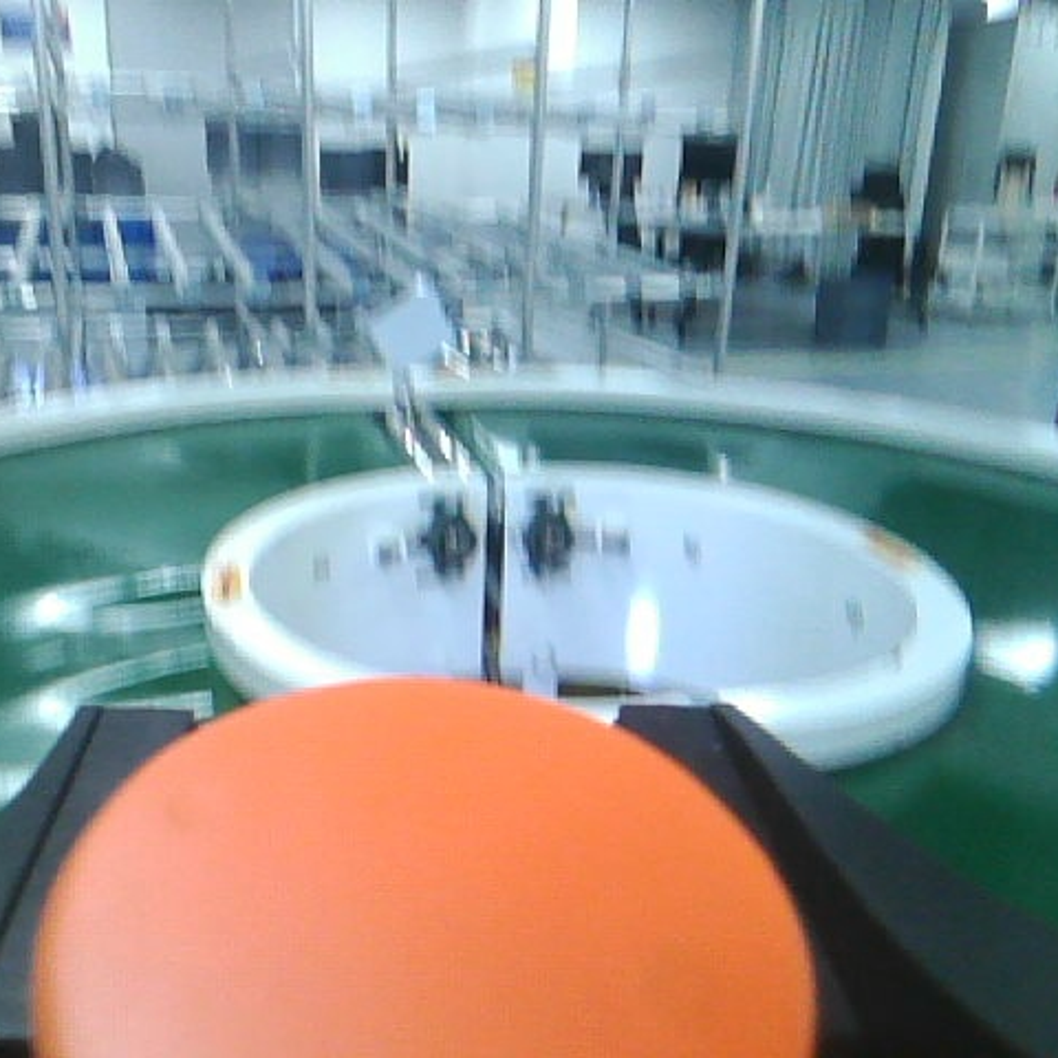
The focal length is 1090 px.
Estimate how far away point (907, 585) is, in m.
0.923
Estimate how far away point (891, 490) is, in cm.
130.7
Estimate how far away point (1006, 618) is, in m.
0.961
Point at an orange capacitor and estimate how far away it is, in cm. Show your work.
Location: (382, 869)
Opposite edges: (62, 868), (772, 868)
Span in pixels = 772 - 62 = 710 px
Physical span: about 5.5 cm
Depth = focal length * physical span / span in pixels = 1090 * 5.5 / 710 = 8.4 cm
